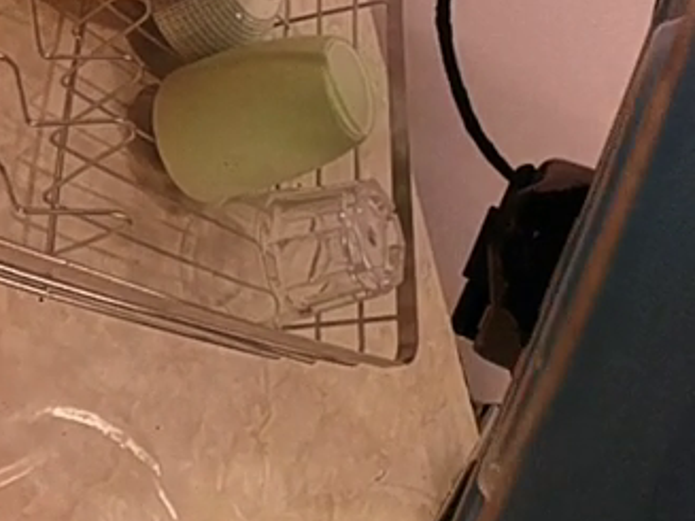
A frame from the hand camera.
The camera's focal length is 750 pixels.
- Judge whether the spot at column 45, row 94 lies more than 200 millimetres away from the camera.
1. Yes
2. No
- 1.
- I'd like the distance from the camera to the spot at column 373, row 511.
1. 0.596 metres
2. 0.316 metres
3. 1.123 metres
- 1.
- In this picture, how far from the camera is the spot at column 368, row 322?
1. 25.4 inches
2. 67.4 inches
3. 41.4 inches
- 1.
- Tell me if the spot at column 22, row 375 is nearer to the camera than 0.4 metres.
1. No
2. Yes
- 2.
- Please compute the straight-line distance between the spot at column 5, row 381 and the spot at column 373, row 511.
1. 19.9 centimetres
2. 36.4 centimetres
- 2.
